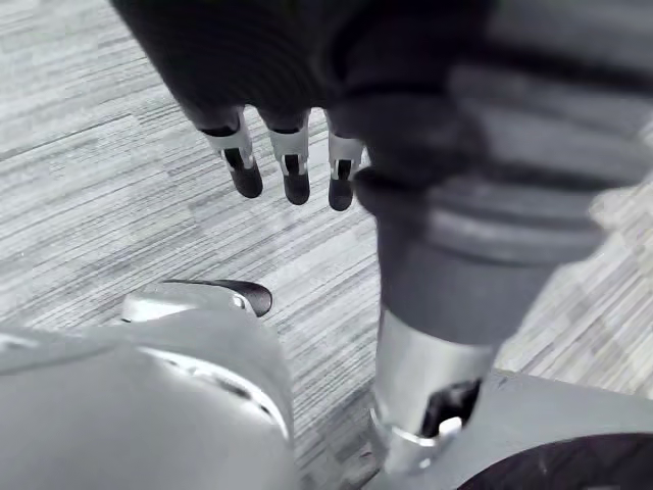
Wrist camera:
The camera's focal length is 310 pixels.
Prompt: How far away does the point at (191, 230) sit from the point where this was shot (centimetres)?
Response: 54 cm

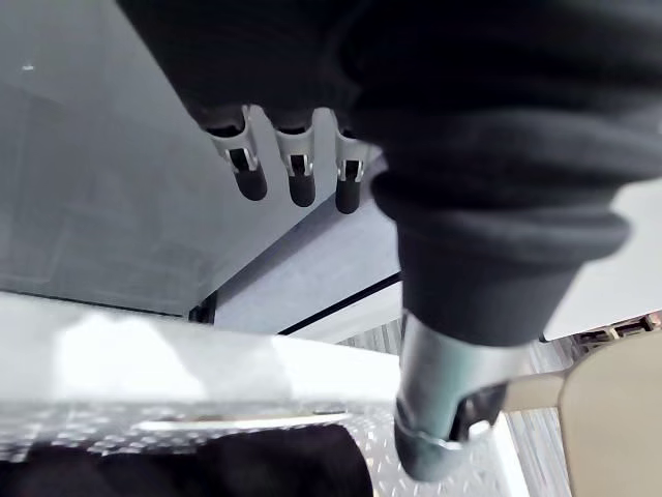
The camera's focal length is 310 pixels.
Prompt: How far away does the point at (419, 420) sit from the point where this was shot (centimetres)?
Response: 8 cm

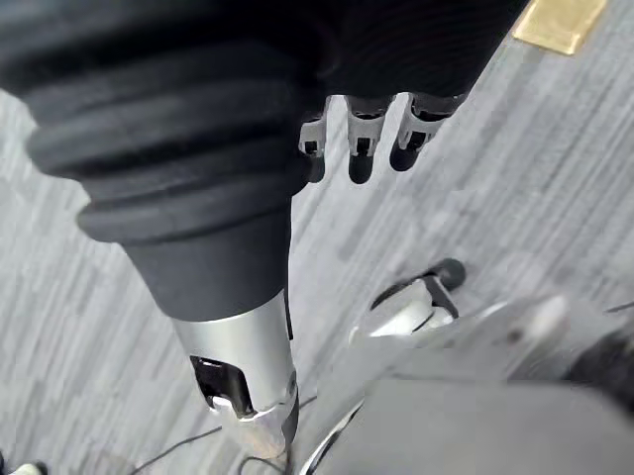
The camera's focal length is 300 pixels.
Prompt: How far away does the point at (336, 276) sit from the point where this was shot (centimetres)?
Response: 64 cm

